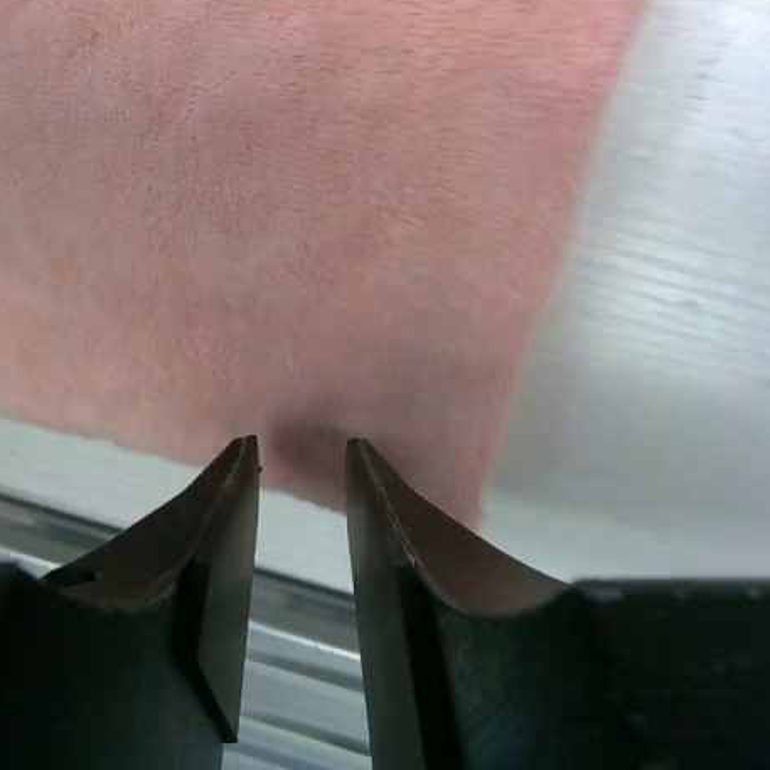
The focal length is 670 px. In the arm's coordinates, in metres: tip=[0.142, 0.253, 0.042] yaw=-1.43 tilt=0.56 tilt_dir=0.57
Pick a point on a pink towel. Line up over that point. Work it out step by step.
Pink towel: at (167, 209)
Where the gripper would land: (312, 435)
Gap right in the image ≈ -0.033 m
Gap up in the image ≈ 0.052 m
Image right, in the arm's axes = (cos(yaw), sin(yaw)) = (cos(-1.43), sin(-1.43)) = (0.140, -0.990)
Image up, in the arm's axes = (-sin(yaw), cos(yaw)) = (0.990, 0.140)
Move = gap right × image right + gap up × image up = -0.033 × (0.140, -0.990) + 0.052 × (0.990, 0.140) = (0.047, 0.040) m
Target = tip + move = (0.142, 0.253) + (0.047, 0.040) = (0.189, 0.293) m
Length of the move = √(0.047² + 0.040²) = 0.062 m
Lined up to begin with (within 0.02 m)? 0.062 ≥ 0.02, so no
